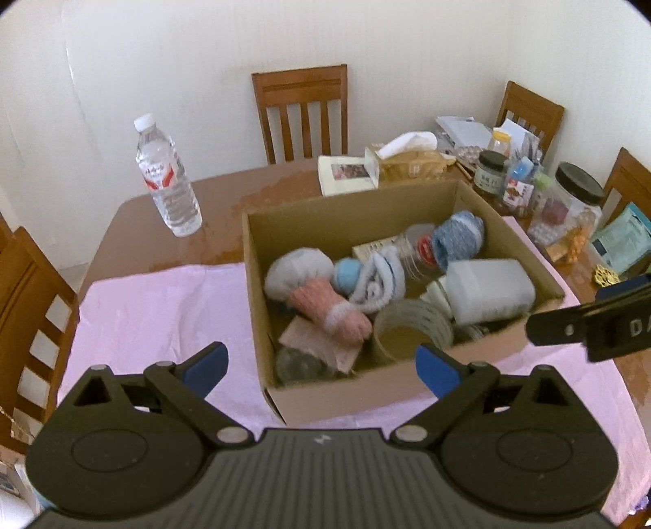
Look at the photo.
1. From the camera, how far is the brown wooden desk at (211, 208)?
21.6in
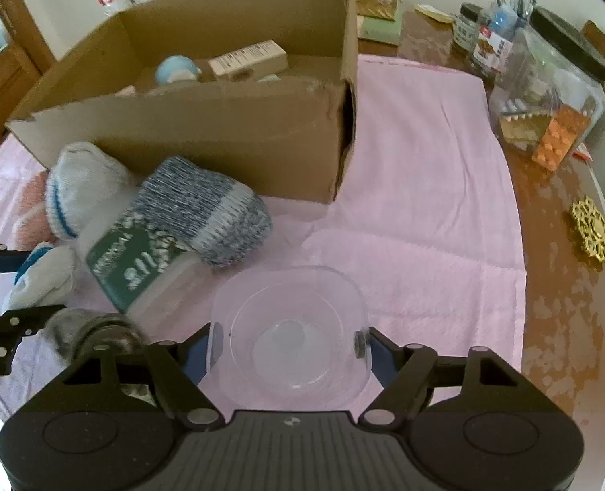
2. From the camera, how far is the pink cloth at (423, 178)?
8.8in
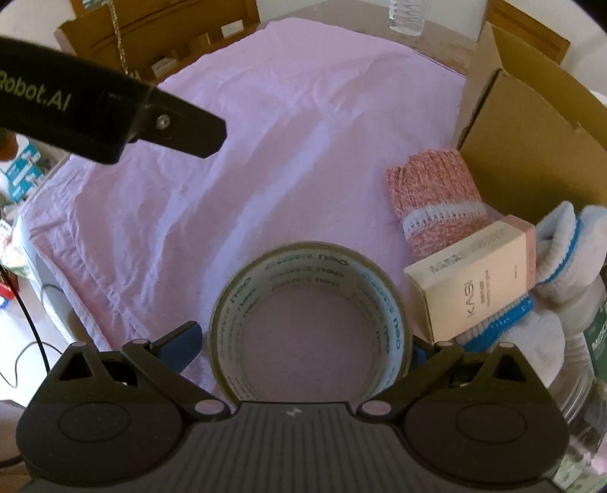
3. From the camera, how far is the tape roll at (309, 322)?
6.0in
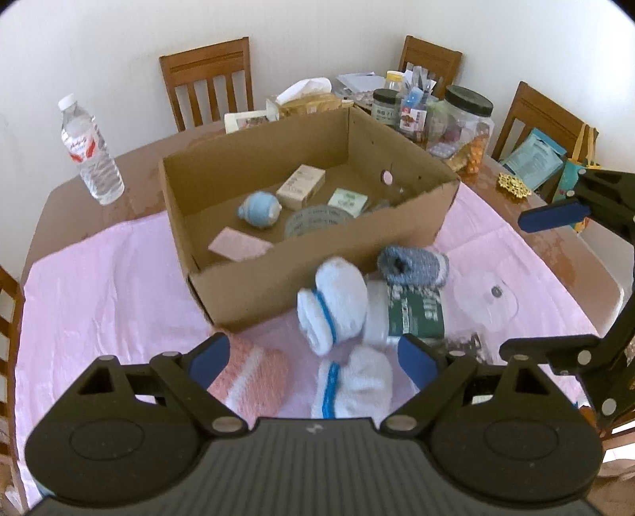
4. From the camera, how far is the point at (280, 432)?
2.1in
